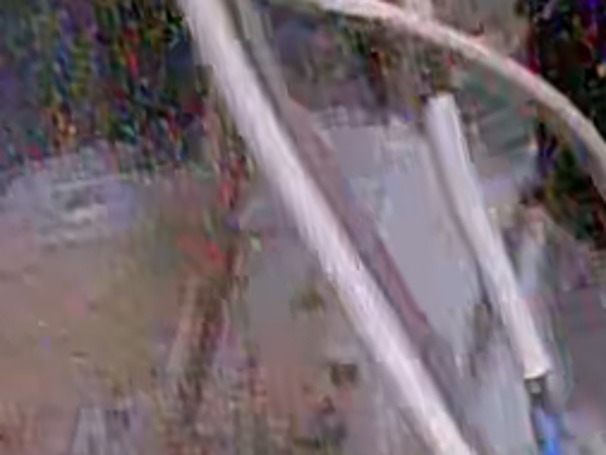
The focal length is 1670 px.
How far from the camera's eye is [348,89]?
49.5cm

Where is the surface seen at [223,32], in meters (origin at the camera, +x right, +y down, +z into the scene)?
(-0.019, -0.047, 0.400)

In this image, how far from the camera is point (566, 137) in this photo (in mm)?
486

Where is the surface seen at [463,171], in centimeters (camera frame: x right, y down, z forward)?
(4.9, -1.7, 51.8)

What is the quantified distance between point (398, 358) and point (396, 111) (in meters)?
0.110

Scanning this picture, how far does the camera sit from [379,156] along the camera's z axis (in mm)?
528

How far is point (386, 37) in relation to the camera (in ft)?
1.479

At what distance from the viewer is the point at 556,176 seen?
506mm

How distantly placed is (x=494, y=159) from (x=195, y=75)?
119mm

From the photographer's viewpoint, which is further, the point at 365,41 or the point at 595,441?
the point at 595,441

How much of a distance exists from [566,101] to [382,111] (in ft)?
0.191

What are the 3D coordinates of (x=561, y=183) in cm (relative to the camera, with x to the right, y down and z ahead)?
(7.7, -1.3, 50.8)

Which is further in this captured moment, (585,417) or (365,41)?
(585,417)

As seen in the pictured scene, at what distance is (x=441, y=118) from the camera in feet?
1.614

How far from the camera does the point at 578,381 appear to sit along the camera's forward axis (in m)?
0.553

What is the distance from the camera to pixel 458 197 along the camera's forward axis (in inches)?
20.86

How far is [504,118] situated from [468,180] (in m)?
0.043

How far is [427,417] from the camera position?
385mm

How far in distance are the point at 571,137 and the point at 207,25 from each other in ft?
0.433

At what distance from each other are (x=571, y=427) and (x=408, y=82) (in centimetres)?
14.6
